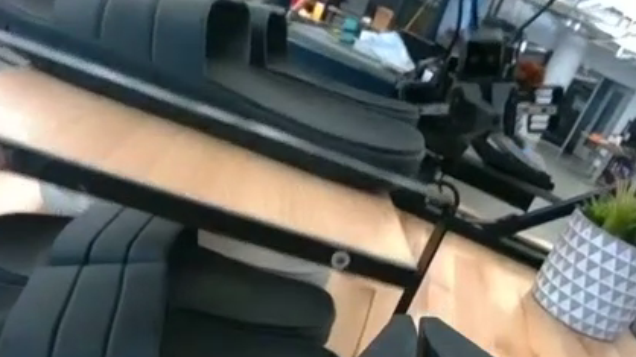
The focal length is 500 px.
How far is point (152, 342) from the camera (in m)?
0.235
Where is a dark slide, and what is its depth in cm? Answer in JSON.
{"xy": [92, 353], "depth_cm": 22.5}
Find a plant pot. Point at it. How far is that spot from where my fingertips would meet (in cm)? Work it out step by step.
Where the fingertips would meet: at (418, 336), depth ≈ 11.0 cm
Plant pot: at (600, 277), depth ≈ 57.0 cm
Ahead = object depth - fingertip depth = 57.0 - 11.0 = 46.0 cm
Right of the fingertips ≈ 25.4 cm
Down from the fingertips ≈ 1.2 cm
Distance = √(ahead² + right² + down²) = √(46.0² + 25.4² + 1.2²) = 52.6 cm
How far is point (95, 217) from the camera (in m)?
0.305
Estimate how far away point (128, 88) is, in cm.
23.4
